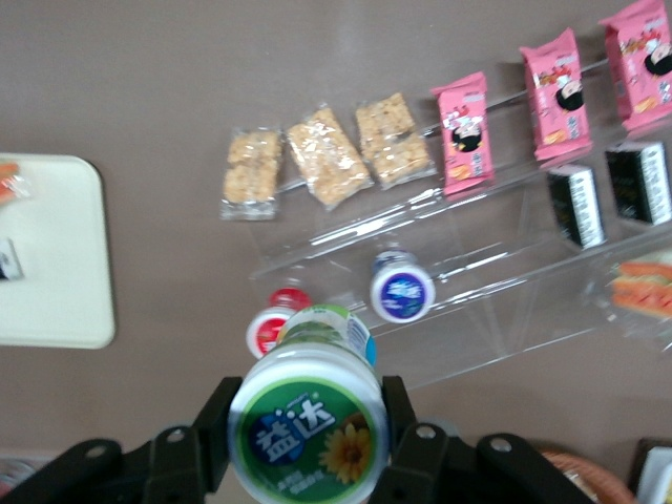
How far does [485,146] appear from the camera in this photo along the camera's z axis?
0.441 m

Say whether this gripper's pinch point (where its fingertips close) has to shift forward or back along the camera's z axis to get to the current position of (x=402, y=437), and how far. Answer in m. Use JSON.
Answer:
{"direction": "back", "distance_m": 0.051}

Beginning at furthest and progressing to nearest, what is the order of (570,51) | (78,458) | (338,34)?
1. (338,34)
2. (570,51)
3. (78,458)

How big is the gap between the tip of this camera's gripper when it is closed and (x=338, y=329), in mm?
31

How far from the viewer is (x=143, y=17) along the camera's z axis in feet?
1.596

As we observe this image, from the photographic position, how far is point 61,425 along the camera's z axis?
24.02 inches

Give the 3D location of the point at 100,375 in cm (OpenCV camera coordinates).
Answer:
(-35.3, 18.1, 58.9)

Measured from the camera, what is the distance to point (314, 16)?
479 mm

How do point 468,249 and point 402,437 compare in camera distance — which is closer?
point 402,437

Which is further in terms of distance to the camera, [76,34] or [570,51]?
[76,34]

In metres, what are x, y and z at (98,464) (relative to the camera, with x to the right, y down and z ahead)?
(-0.057, 0.050, 0.095)

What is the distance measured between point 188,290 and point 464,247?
0.377 metres

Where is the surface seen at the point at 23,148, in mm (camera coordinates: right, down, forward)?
(-415, -136, 524)

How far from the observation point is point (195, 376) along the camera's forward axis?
58.3 centimetres

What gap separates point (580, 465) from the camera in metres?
0.568

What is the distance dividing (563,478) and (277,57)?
1.674ft

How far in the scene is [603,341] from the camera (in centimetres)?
54.8

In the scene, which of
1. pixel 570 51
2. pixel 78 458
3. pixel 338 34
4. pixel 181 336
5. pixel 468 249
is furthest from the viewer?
pixel 181 336

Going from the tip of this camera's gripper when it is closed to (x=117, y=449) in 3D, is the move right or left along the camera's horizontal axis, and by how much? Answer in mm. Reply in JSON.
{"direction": "left", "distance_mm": 47}

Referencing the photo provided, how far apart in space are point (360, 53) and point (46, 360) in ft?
2.017

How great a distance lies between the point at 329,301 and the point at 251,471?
0.423m

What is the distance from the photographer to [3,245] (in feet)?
1.759

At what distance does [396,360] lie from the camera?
1.839 ft

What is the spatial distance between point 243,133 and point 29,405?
525 millimetres

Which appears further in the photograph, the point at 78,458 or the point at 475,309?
the point at 475,309

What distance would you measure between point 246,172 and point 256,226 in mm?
81

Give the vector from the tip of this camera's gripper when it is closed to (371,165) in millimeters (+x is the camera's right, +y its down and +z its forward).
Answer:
(46, -156, 320)
